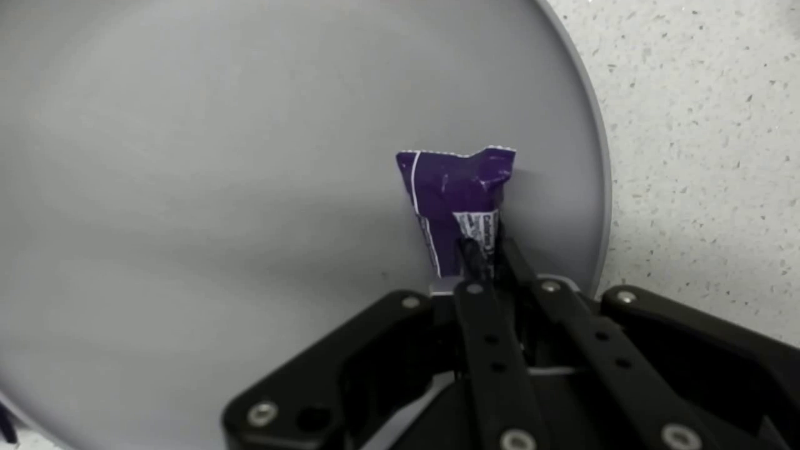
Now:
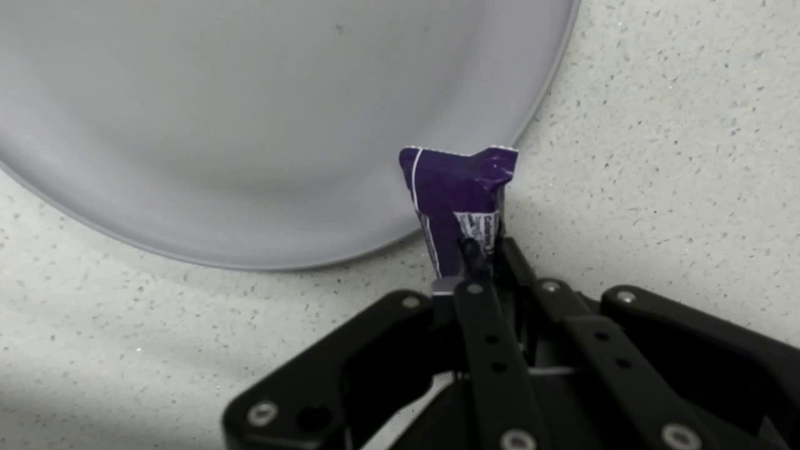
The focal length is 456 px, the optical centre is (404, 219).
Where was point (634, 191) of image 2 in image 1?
hidden
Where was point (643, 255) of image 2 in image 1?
hidden
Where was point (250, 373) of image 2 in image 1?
out of view
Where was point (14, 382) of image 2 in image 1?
out of view
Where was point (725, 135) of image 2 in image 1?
[776, 277]
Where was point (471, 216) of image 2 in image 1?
moved
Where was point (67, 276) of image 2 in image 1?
out of view
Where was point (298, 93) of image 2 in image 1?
hidden
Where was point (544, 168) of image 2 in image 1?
hidden
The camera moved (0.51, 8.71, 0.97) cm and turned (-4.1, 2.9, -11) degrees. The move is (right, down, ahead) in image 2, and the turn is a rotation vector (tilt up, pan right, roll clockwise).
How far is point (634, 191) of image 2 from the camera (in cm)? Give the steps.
Match in image 1: hidden, so can't triangulate
Depth: about 23.6 cm
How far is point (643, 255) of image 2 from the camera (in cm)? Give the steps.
Match in image 1: hidden, so can't triangulate
Depth: about 25.1 cm
